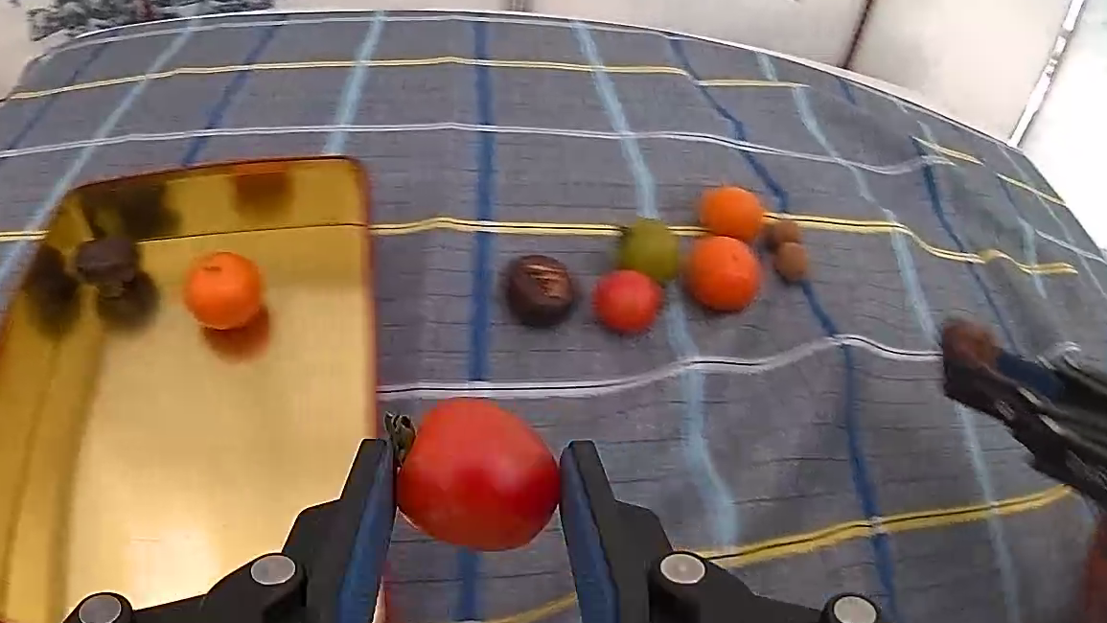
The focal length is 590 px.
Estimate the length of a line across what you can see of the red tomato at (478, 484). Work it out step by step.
Real size ≈ 3.0 cm
Opposite edges: (452, 544), (511, 412)
Size in pixels = √((511 - 452)² + (544 - 412)²) = 145 px
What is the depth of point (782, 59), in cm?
56.6
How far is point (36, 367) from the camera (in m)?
0.230
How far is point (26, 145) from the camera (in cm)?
38.4
